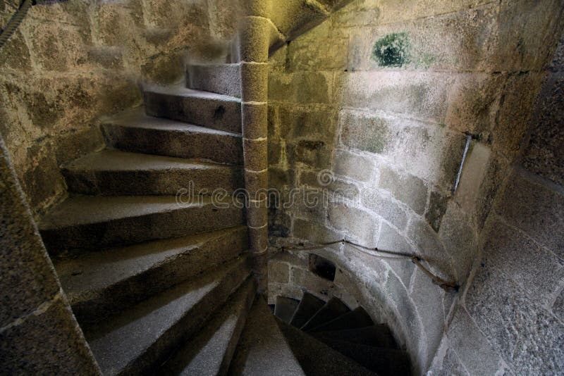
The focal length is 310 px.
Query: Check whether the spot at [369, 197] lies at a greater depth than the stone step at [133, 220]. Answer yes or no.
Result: Yes
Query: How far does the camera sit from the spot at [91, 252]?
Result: 1.183 m
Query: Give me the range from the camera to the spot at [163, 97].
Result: 1.543 m
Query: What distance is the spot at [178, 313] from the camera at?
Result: 1.110 m
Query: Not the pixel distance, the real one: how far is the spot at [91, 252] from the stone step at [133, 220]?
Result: 0.195 m
